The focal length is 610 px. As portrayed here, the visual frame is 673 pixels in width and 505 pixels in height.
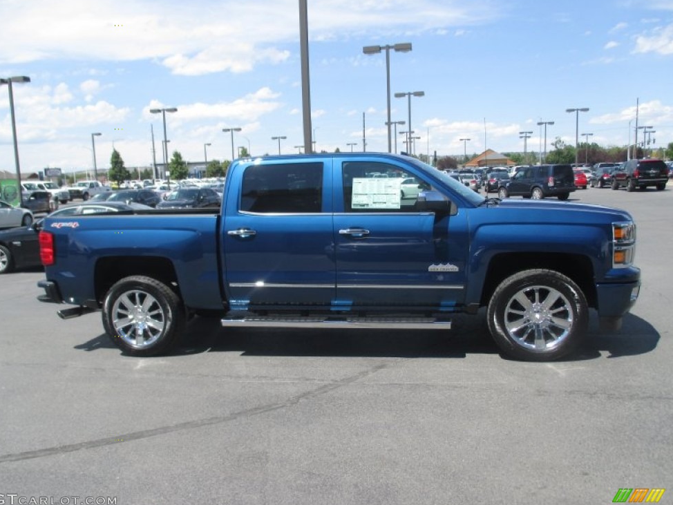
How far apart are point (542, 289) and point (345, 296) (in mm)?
1847

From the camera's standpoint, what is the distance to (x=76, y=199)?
5806 centimetres

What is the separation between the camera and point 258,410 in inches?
188

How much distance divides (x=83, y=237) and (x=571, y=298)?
15.7 ft

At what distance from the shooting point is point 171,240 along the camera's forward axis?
19.7 ft

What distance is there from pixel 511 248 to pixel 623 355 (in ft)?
5.22

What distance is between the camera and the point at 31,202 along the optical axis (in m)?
38.8

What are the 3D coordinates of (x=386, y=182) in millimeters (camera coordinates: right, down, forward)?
(481, -671, 5888)

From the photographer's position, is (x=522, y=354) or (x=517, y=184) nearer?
(x=522, y=354)

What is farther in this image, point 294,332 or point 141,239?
point 294,332

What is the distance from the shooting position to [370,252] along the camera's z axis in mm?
5742

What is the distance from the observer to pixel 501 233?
559cm

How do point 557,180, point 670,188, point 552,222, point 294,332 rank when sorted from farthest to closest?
1. point 670,188
2. point 557,180
3. point 294,332
4. point 552,222

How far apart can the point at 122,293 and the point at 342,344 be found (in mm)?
2345

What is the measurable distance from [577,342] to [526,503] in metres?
2.67

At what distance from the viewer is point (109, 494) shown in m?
3.57

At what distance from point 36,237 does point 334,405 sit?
10388 mm

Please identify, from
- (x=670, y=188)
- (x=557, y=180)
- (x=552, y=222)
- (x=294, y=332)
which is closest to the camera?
(x=552, y=222)

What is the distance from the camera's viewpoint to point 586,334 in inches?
246

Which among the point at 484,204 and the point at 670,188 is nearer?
the point at 484,204

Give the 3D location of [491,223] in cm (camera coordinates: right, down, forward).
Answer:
(142, -27, 561)

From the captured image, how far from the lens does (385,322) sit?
5.68 m

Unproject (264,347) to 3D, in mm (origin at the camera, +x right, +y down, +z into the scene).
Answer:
(-778, 1020, 6573)
